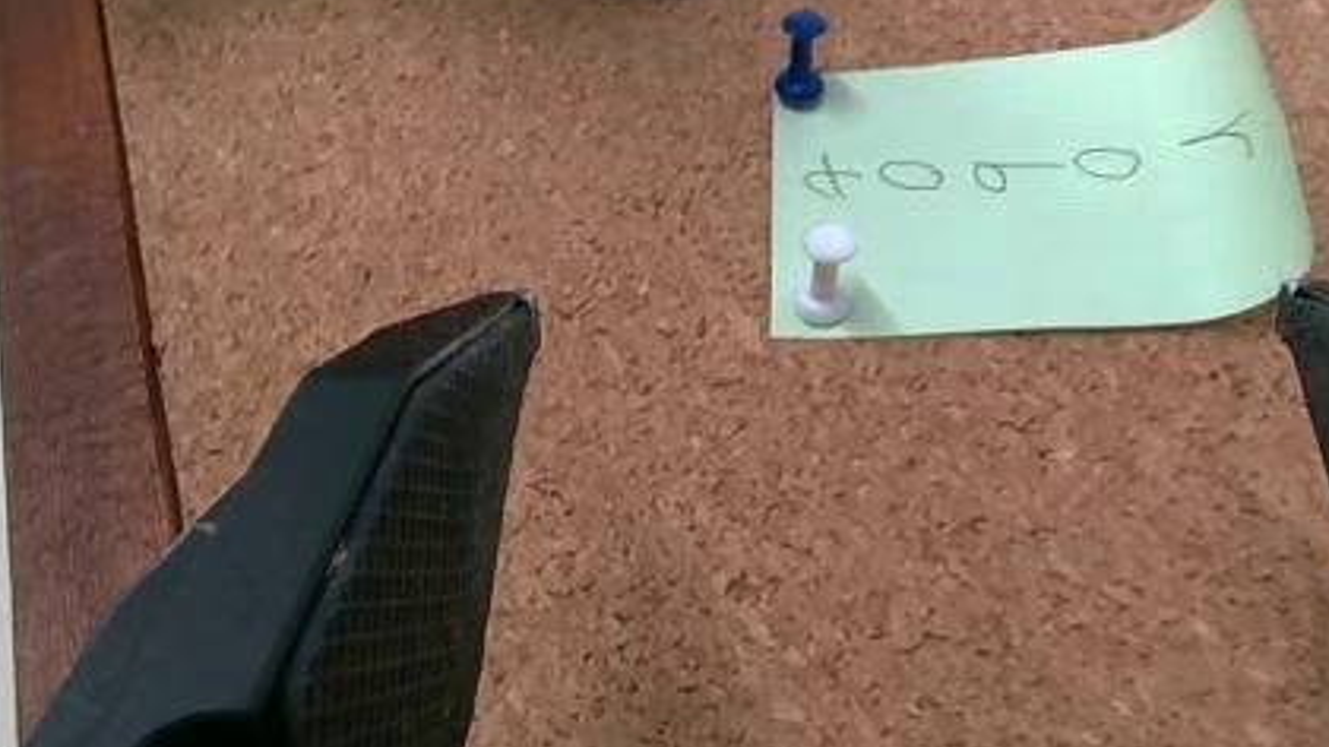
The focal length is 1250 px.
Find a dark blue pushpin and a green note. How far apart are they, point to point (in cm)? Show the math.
Dark blue pushpin: pixel (798, 87), depth ≈ 18.7 cm
Green note: pixel (1096, 185), depth ≈ 17.5 cm
Offset in the image plane ≈ 4.4 cm
Depth offset = 18.7 − 17.5 = 1.2 cm
Total distance = √(offset in the image plane² + depth offset²) = √(4.4² + 1.2²) = 4.6 cm
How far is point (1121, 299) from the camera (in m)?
0.16
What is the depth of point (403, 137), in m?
0.19
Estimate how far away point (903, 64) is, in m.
0.19
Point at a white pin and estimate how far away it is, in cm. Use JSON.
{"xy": [821, 295], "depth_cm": 15.9}
